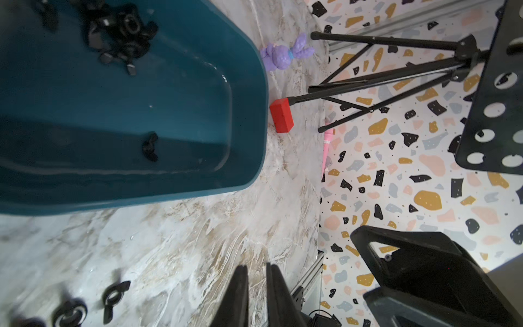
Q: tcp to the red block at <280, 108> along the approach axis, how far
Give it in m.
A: 0.294 meters in the pointing direction.
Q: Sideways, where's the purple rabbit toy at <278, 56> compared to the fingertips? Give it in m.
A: About 0.034 meters to the right.
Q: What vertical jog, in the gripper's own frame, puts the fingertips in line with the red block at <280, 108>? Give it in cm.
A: Move 3.0 centimeters up.
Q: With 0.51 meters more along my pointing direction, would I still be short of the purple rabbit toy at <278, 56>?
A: no
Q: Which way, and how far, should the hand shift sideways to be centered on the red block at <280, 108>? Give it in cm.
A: Estimate: 4.2 centimeters to the right.
